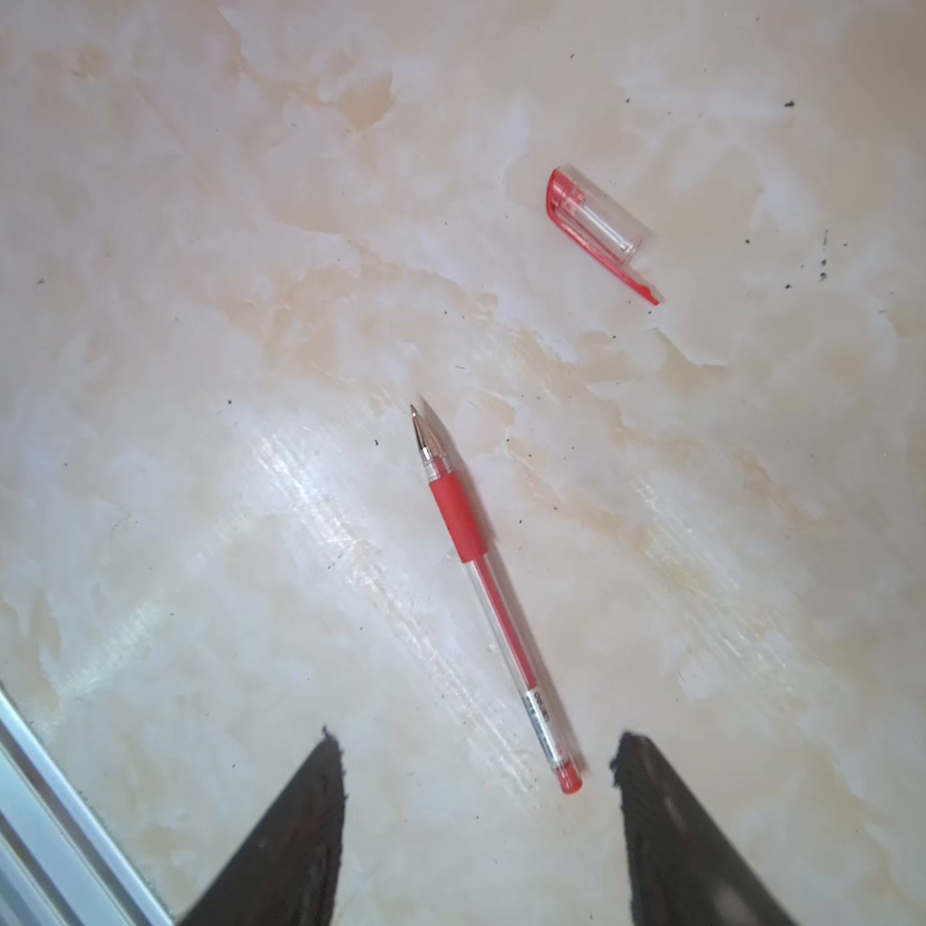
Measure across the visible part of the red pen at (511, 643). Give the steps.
Actual size ≈ 13.9 cm
Opposite edges: (412, 407), (575, 792)
Size in pixels = √((575 − 412)² + (792 − 407)²) = 418 px
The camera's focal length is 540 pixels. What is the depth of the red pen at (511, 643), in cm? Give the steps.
Distance from the camera = focal length × actual size ÷ size in pixels = 540 × 13.9 ÷ 418 = 18.0 cm
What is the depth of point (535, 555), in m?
0.19
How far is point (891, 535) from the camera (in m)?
0.17
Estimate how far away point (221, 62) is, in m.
0.20
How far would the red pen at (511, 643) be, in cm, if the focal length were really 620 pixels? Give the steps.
Distance from the camera = focal length × actual size ÷ size in pixels = 620 × 13.9 ÷ 418 = 20.6 cm
